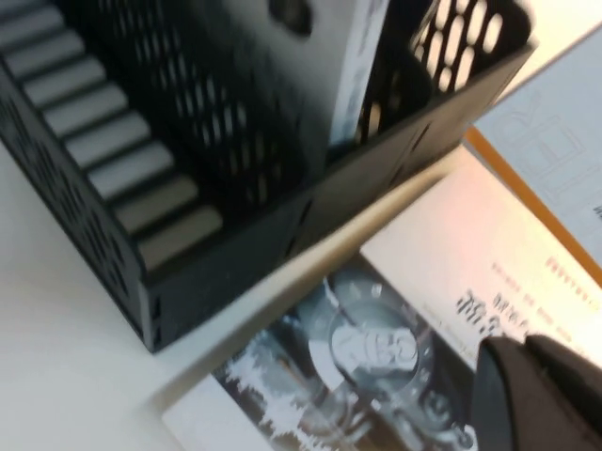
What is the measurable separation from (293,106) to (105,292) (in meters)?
0.14

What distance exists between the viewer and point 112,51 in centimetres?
36.6

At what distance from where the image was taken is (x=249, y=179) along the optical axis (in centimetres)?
29.8

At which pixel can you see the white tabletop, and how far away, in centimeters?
(66, 377), 27.3 centimeters

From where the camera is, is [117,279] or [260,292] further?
[260,292]

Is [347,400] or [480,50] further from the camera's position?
[480,50]

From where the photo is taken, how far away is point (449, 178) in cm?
35.8

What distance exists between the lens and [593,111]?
0.23 meters

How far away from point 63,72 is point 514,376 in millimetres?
344

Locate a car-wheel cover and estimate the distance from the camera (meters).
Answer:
(376, 349), 0.292 meters

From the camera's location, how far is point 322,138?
0.869ft

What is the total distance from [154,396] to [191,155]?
0.14 m

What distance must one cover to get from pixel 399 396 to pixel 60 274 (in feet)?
0.60

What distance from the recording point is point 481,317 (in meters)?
0.31

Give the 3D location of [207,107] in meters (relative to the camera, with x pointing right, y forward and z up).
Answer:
(-0.048, 0.299, 0.066)

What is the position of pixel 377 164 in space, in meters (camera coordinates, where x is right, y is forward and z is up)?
(0.040, 0.282, 0.034)

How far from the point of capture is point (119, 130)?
343 mm

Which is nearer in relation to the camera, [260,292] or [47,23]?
[260,292]

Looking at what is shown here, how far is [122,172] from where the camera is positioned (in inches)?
12.96
